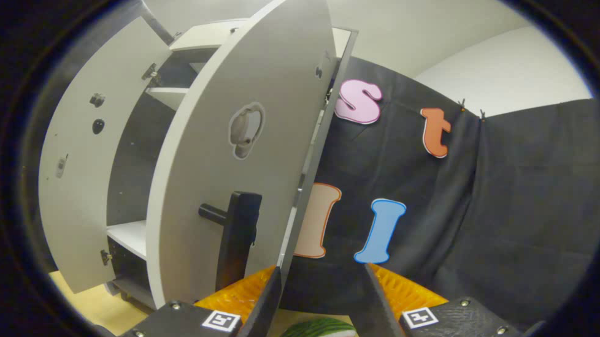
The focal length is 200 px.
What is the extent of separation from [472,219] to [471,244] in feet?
0.48

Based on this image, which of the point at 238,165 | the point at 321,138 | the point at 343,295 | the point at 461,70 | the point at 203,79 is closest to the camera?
the point at 203,79

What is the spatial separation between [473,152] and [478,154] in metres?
0.06

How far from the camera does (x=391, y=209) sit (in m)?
0.72

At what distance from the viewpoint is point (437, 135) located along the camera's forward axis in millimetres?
758

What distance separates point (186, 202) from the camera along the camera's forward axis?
0.311 feet

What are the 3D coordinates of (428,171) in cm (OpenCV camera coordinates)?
(56.5, 0.5, 73.6)

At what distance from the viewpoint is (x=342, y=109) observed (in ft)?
2.46

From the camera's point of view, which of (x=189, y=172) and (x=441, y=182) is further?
(x=441, y=182)

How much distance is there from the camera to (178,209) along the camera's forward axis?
3.51 inches

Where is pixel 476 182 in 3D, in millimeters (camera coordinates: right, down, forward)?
(908, 54, 708)

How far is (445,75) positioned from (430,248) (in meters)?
1.84

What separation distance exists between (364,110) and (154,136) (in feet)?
2.62

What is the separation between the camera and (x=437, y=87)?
56.46 inches

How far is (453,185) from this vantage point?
2.389 ft

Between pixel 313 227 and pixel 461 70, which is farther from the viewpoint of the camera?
pixel 461 70

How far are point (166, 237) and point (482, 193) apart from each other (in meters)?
1.12

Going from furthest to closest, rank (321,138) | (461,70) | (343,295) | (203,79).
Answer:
1. (461,70)
2. (343,295)
3. (321,138)
4. (203,79)

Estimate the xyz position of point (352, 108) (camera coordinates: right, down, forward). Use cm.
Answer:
(20.8, -28.2, 75.3)

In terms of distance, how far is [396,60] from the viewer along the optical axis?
185.3cm

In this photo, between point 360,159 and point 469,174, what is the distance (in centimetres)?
62.9

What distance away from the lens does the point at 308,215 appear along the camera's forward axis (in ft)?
2.32
